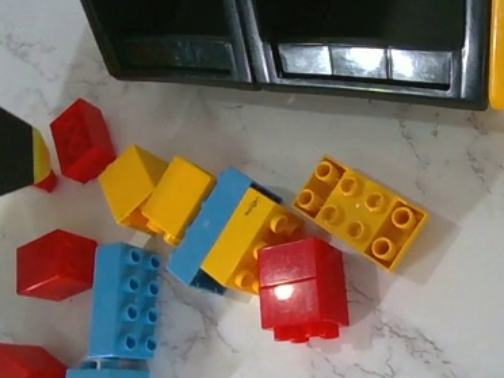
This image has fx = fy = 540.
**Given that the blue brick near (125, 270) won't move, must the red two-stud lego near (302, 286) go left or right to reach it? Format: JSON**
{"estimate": "left"}

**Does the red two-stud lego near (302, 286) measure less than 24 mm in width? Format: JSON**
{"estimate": false}

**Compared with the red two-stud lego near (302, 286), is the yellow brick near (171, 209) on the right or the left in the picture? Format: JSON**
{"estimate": "left"}

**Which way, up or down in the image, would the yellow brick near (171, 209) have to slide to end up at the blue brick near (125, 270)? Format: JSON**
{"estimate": "down"}

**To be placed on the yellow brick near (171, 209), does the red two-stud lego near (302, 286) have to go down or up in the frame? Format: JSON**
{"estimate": "up"}

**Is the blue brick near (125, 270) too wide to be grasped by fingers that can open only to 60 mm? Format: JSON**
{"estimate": false}

